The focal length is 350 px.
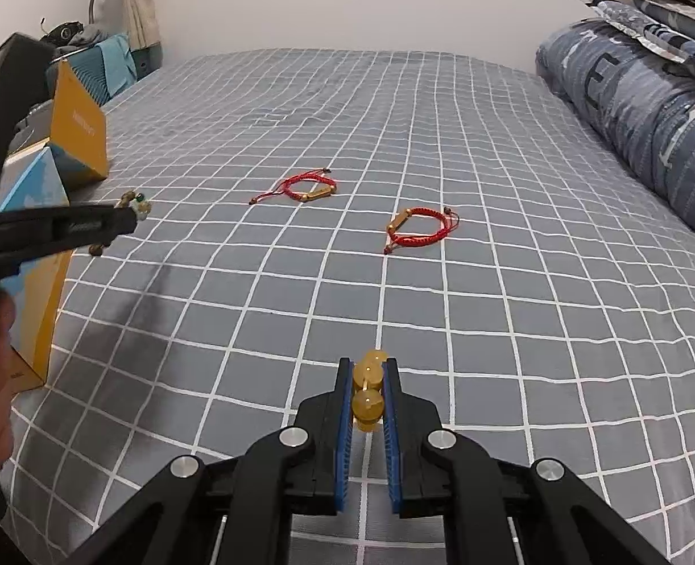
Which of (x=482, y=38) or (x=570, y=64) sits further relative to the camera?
(x=482, y=38)

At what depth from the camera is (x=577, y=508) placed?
4.5 cm

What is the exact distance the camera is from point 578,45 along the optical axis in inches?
24.77

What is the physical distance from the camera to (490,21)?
2.739 ft

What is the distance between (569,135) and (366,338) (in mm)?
755

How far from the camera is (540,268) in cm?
28.9

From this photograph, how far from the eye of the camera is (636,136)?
0.462 meters

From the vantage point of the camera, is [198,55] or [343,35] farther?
[198,55]

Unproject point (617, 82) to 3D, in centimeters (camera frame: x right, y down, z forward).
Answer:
(57.1, -43.6, 49.1)

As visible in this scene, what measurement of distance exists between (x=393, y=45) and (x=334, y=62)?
232mm

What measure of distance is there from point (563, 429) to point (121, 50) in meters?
1.518

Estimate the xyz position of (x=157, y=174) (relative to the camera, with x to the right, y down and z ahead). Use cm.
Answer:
(-28.5, -15.8, 44.9)

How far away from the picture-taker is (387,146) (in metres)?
0.516

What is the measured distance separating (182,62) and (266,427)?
1401mm

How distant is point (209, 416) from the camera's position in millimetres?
192

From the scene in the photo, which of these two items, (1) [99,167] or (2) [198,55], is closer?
(1) [99,167]

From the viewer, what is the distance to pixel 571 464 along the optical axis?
0.525ft
